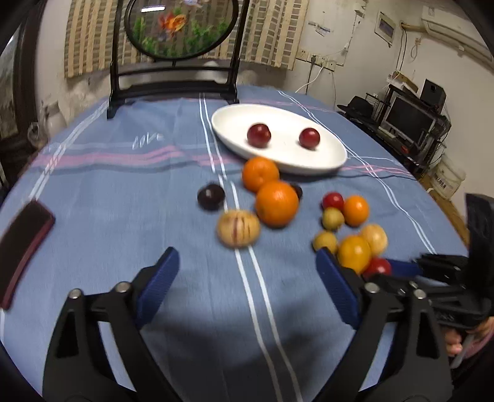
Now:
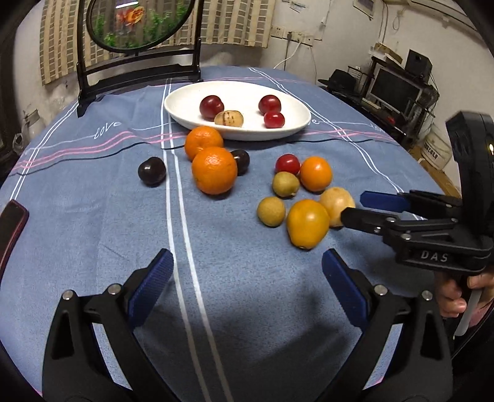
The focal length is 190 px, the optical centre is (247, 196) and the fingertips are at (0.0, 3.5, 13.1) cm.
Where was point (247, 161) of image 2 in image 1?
[300, 195]
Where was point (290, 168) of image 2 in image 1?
[336, 205]
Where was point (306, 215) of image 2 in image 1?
[355, 249]
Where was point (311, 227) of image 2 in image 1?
[359, 259]
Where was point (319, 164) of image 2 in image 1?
[360, 202]
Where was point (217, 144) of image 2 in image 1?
[276, 177]
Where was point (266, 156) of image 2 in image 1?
[311, 189]
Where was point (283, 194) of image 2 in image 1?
[331, 228]
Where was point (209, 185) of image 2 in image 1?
[276, 218]
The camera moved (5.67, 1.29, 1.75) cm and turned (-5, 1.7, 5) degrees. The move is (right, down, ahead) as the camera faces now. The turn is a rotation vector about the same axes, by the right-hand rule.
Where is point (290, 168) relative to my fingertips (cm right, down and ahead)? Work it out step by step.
In image 1: (336, 205)
Lens distortion: too large to triangulate
Estimated depth ≈ 20.0 cm
Right of the camera = (x - centre x) × depth / focal length = (290 - 247) × 20.0 / 190 = 4.5 cm
Down from the camera = (y - centre y) × depth / focal length = (168 - 196) × 20.0 / 190 = -2.9 cm
Offset = (right, down, depth) - fingertips = (4.5, -2.9, 20.0) - (0.0, 3.5, 13.1) = (4.5, -6.4, 6.9) cm
Between the fingers? no
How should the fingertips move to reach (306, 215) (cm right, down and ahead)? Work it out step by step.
In image 1: (355, 249)
Lens distortion: too large to triangulate
Estimated depth ≈ 14.4 cm
Right of the camera = (x - centre x) × depth / focal length = (306 - 247) × 14.4 / 190 = 4.5 cm
Down from the camera = (y - centre y) × depth / focal length = (215 - 196) × 14.4 / 190 = 1.4 cm
Offset = (right, down, depth) - fingertips = (4.5, 1.4, 14.4) - (0.0, 3.5, 13.1) = (4.5, -2.1, 1.3) cm
Between the fingers? no
